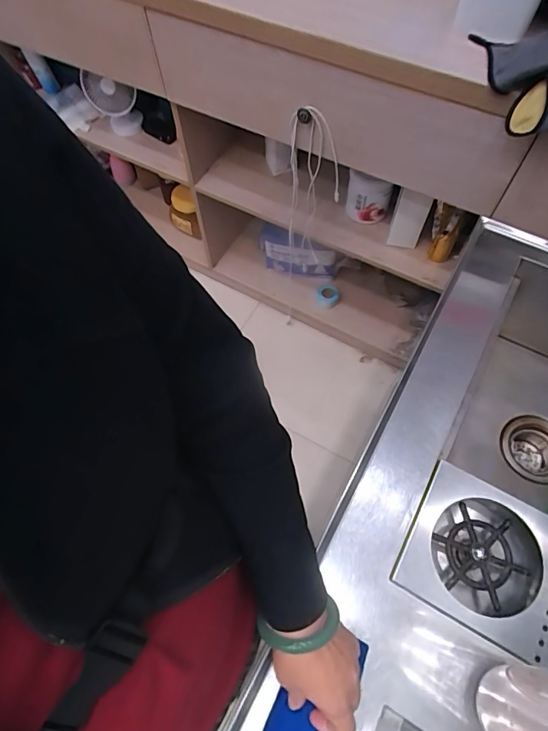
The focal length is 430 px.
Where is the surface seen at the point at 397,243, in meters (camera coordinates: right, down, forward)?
(0.290, -0.287, 1.011)

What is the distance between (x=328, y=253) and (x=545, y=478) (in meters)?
0.83

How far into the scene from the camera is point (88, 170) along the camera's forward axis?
203mm

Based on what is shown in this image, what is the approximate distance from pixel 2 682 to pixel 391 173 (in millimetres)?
860

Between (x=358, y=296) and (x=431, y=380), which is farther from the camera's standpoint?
(x=358, y=296)

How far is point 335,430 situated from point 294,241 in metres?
0.61

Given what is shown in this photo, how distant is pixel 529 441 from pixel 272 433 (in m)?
0.58

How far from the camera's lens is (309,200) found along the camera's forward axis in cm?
106.1

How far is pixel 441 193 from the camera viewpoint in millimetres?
781

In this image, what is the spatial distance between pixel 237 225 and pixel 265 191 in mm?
266

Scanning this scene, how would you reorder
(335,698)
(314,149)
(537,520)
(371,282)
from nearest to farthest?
(335,698) < (537,520) < (314,149) < (371,282)

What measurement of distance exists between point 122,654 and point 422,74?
0.72 meters

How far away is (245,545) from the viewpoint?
33.8 cm

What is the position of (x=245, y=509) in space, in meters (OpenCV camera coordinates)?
(-0.022, 0.112, 0.333)

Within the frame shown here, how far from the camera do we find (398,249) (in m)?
1.01

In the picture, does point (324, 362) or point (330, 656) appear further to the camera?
point (324, 362)

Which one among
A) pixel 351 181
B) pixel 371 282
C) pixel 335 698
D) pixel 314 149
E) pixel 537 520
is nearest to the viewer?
pixel 335 698

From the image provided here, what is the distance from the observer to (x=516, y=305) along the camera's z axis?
68.5cm

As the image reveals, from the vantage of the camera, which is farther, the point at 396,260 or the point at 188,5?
the point at 396,260

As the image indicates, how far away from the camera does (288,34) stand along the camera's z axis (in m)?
0.57

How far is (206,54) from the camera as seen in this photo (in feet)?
2.29

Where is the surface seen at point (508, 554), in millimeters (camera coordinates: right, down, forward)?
(254, 204, 466)

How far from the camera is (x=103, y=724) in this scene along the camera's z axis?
0.767ft
